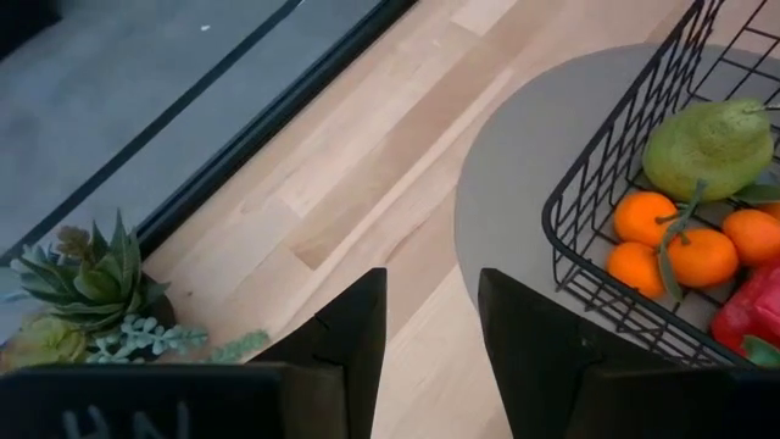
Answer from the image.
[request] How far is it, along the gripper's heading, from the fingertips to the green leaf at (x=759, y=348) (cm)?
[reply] about 10.8 cm
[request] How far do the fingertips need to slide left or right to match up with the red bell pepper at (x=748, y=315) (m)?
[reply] 0.216 m to the right
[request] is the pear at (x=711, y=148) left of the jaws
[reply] no
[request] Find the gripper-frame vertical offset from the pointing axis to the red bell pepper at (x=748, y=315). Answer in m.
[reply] 0.085 m down
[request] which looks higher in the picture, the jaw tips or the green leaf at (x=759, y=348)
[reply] the jaw tips
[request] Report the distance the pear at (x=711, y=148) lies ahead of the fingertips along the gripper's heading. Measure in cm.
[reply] about 17.8 cm
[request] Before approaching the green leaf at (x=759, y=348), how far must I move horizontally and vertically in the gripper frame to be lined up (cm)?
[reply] 22.0 cm to the right, then 10.3 cm down
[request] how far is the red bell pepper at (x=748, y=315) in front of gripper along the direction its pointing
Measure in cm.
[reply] about 11.8 cm
